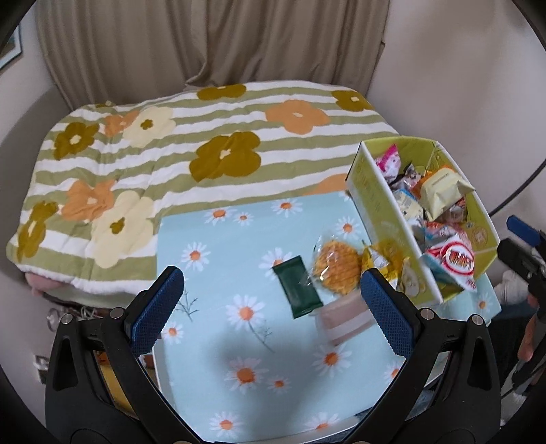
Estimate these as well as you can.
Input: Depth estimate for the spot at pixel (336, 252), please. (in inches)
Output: 13.0
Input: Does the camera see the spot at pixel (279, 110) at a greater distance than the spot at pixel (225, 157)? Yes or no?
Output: yes
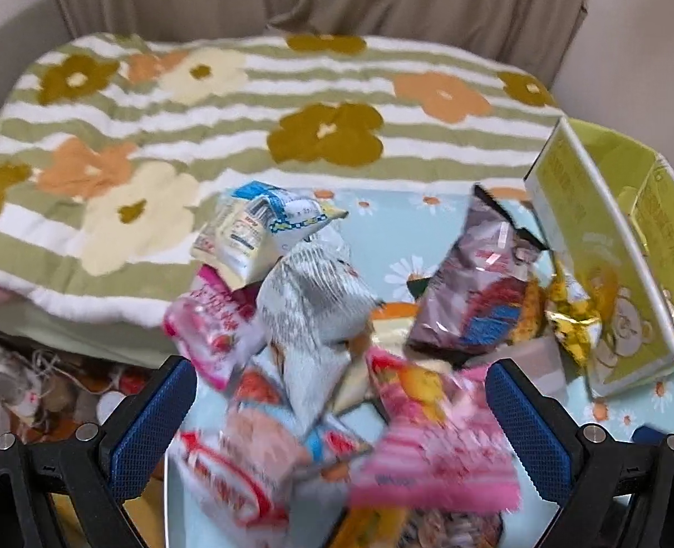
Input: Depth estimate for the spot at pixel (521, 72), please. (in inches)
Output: 41.1
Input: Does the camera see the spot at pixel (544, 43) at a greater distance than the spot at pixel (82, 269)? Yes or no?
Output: yes
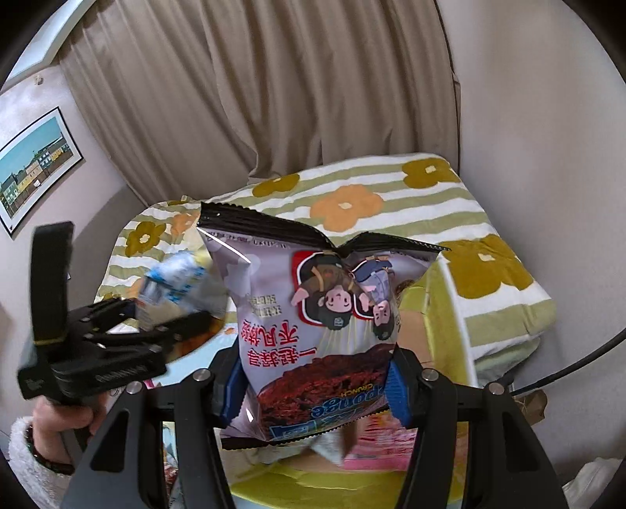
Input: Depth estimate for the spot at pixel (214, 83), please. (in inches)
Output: 36.3
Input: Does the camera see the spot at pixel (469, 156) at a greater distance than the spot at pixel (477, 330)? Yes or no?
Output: yes
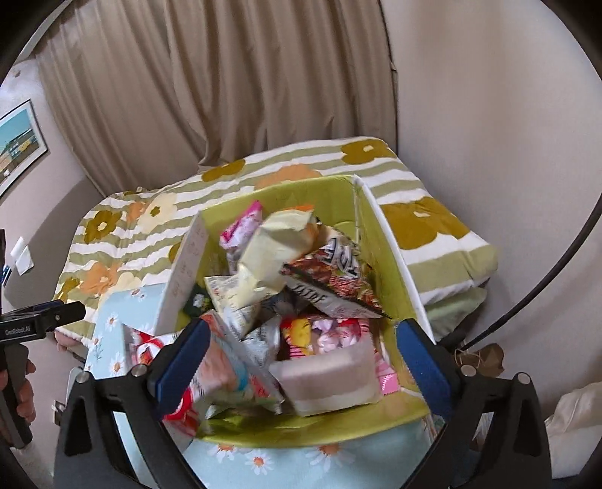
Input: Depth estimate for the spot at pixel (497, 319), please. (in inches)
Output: 20.5
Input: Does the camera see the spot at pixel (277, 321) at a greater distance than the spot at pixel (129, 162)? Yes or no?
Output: no
